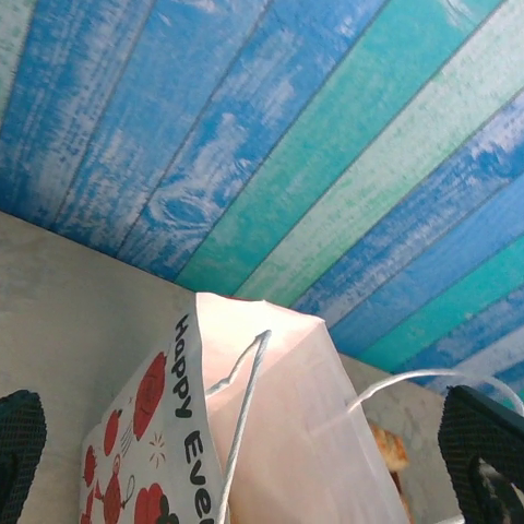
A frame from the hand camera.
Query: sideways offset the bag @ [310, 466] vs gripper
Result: right 52 millimeters
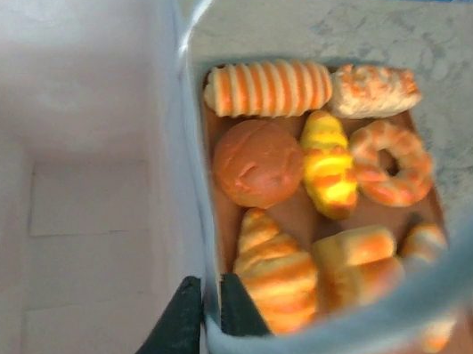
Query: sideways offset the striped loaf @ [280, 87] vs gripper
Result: right 75 millimeters
